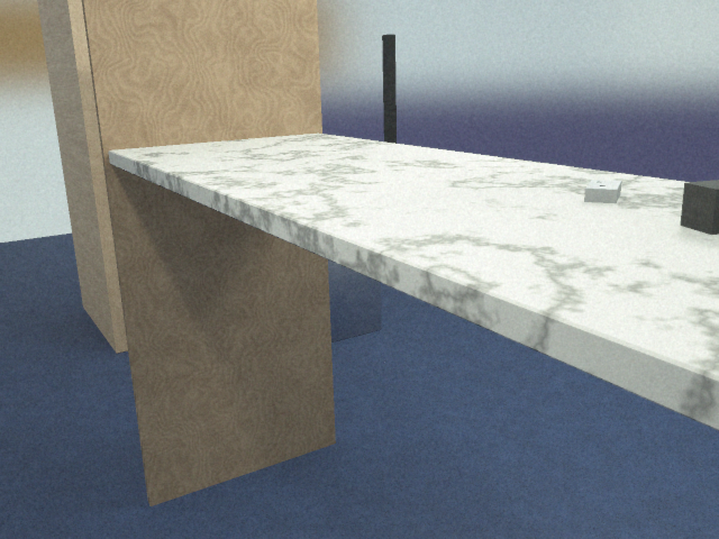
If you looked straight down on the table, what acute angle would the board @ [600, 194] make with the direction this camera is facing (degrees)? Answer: 25
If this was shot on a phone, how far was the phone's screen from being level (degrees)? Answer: 74
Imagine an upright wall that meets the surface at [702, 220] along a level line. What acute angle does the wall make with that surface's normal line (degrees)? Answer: 90
